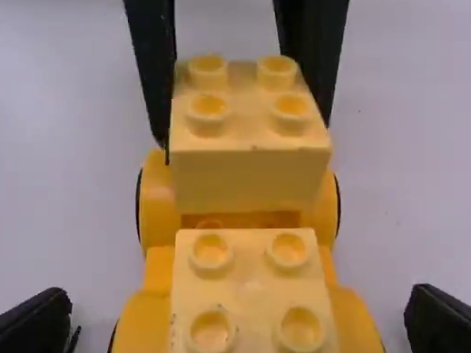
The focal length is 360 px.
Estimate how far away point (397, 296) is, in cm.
11.6
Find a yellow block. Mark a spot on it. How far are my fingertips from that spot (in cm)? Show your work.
Where the fingertips would meet: at (240, 306), depth ≈ 9.5 cm
Yellow block: at (251, 143), depth ≈ 7.1 cm
Ahead = object depth - fingertip depth = 7.1 - 9.5 = -2.4 cm
Right of the fingertips ≈ 0.2 cm
Down from the fingertips ≈ -4.1 cm
Total distance = √(ahead² + right² + down²) = √((-2.4)² + 0.2² + (-4.1)²) = 4.8 cm
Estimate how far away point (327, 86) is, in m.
0.086
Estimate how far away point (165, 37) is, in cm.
7.9
